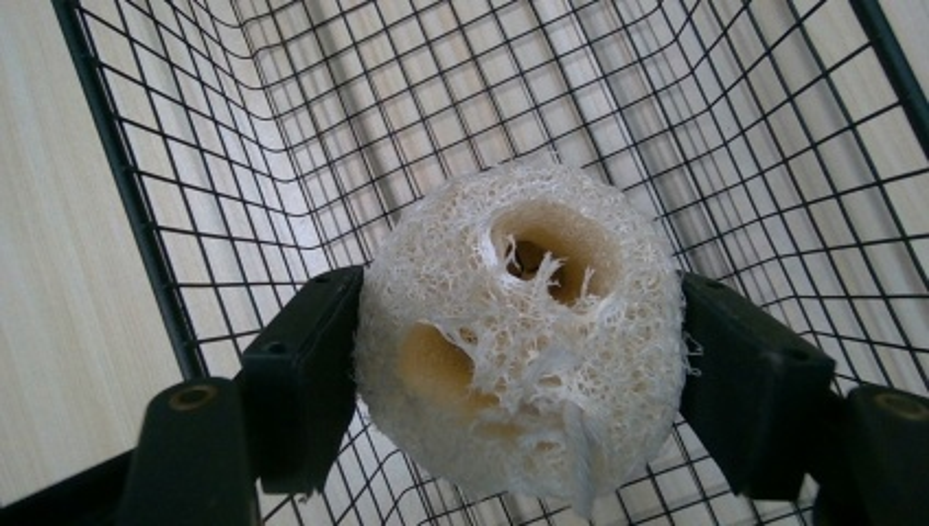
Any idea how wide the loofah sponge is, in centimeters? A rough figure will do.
5 centimeters

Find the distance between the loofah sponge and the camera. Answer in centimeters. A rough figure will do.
7 centimeters

